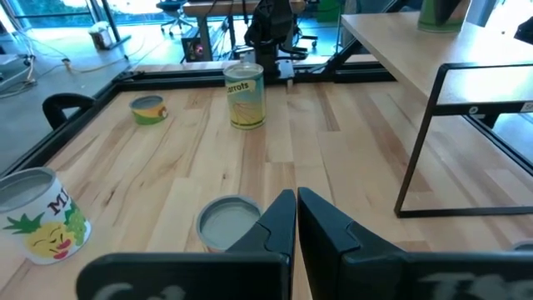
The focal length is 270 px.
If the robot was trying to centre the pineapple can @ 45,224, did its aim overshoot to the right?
Yes
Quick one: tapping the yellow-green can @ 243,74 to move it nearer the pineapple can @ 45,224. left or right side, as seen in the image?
Right
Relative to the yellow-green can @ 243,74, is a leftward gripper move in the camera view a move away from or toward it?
Toward
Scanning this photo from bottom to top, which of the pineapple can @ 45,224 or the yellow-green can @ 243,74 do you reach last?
The yellow-green can
